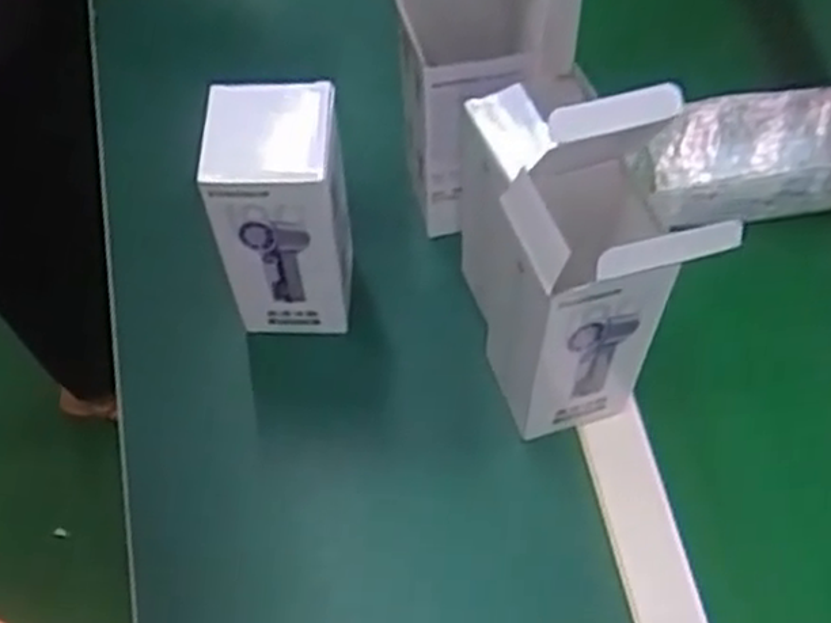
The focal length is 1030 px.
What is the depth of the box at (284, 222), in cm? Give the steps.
Opposite edges: (260, 84), (289, 334)
Actual span ≈ 16.0 cm
Apparent span = sqrt((289 - 260)^2 + (334 - 84)^2) = 252 px
Depth = focal length * actual span / apparent span = 1030 * 16.0 / 252 = 65.4 cm
